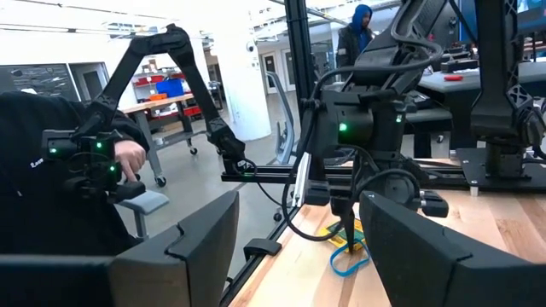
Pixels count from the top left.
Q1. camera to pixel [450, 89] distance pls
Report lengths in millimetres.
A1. Estimated at 838 mm.

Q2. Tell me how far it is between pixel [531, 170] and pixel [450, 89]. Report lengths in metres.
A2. roughly 0.411 m

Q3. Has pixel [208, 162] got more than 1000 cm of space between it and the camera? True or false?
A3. false

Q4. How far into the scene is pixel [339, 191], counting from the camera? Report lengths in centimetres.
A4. It's 36.9 cm away.

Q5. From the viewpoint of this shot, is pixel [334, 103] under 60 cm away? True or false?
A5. true

